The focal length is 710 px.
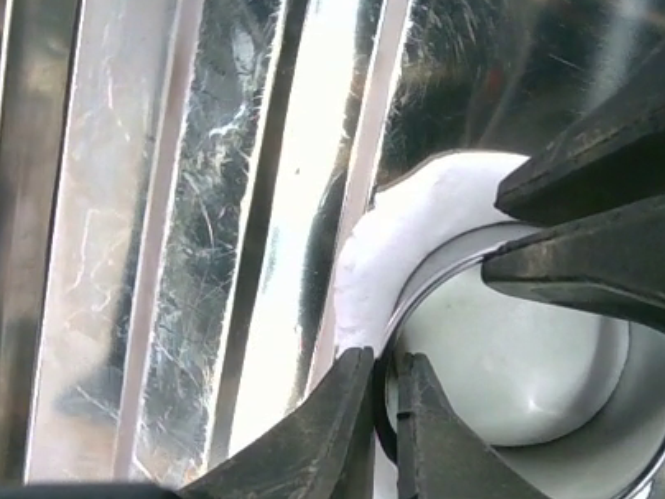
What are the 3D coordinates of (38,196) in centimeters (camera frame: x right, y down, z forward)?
(-6.4, -1.1, 16.6)

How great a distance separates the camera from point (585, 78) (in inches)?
6.18

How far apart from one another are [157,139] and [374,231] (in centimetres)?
5.1

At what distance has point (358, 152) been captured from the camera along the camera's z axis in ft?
0.527

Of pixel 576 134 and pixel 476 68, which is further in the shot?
pixel 476 68

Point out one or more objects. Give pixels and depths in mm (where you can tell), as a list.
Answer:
- flattened white dumpling wrapper (392,244): 160 mm
- small shiny metal ring (642,429)

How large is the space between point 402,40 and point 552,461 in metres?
0.104

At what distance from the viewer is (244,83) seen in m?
0.158

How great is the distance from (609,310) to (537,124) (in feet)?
0.218

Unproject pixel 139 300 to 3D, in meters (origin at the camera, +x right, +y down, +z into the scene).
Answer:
(-0.043, 0.012, 0.167)

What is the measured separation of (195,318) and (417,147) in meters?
0.064

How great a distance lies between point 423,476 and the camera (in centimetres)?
7.8

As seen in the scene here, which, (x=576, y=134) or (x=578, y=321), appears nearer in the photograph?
(x=576, y=134)

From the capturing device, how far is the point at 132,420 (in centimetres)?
17.2

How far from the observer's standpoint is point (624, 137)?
9.3 centimetres

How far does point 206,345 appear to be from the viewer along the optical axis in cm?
16.8

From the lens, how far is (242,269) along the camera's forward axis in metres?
0.164
